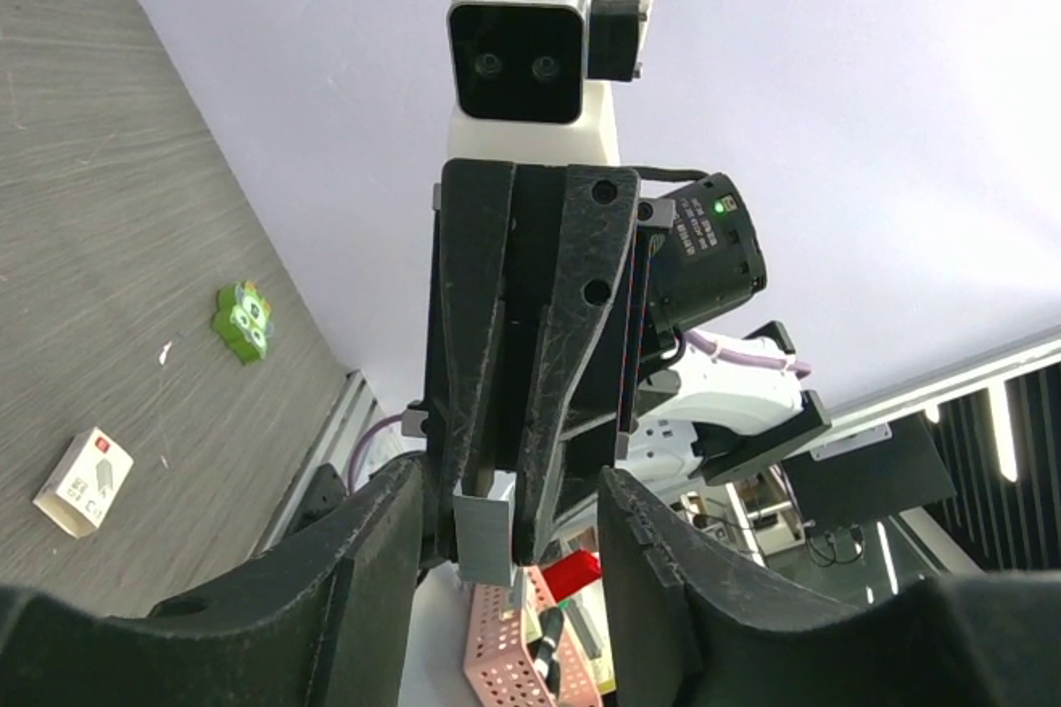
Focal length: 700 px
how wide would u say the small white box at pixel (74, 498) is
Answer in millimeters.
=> The small white box at pixel (74, 498): about 32 millimeters.
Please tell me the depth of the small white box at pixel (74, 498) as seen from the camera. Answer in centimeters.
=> The small white box at pixel (74, 498) sits about 35.6 centimeters away.
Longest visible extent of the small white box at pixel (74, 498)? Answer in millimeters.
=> Best guess, 52 millimeters.
